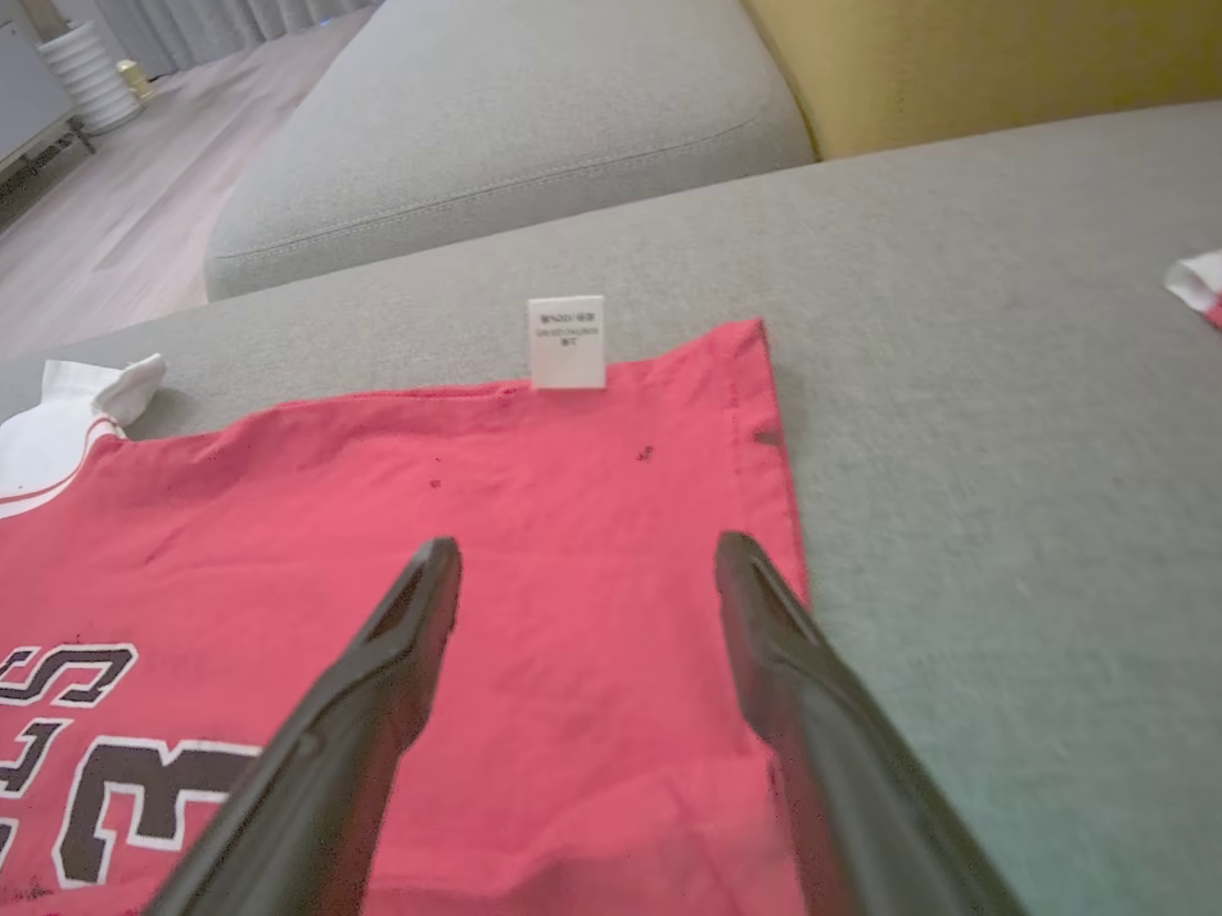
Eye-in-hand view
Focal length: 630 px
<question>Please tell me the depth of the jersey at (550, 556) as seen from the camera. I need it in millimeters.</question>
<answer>Roughly 189 millimeters from the viewpoint.</answer>
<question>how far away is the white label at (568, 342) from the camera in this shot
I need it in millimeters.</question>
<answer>Roughly 223 millimeters from the viewpoint.</answer>
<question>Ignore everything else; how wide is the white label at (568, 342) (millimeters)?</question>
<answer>About 27 millimeters.</answer>
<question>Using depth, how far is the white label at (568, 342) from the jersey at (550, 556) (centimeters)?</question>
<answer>It comes to 8.0 centimeters.</answer>
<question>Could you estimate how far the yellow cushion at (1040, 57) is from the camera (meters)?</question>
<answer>Close to 0.369 meters.</answer>
